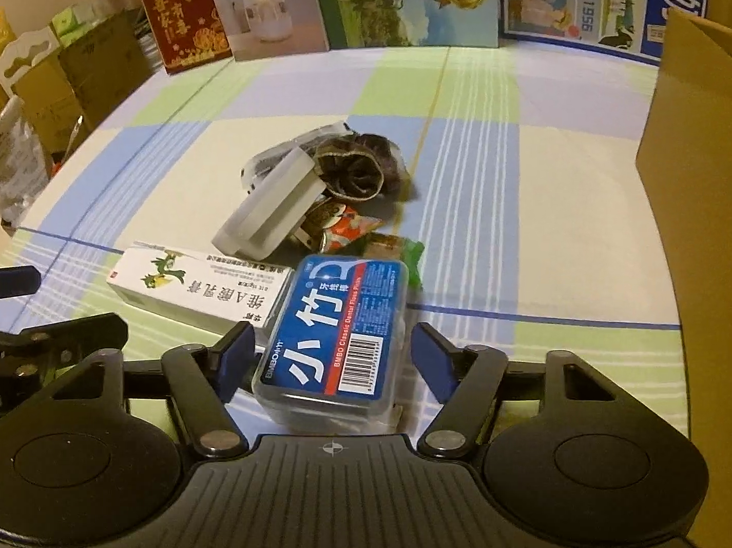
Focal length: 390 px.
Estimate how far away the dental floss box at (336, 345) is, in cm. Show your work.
Real size ≈ 5.5 cm
Opposite edges: (269, 340), (402, 350)
Apparent size = sqrt((402 - 269)^2 + (350 - 340)^2) = 133 px
Depth = focal length * real size / apparent size = 390 * 5.5 / 133 = 16.1 cm
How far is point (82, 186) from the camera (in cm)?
35.3
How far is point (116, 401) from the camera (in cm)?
6.3
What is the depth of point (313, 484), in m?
0.048
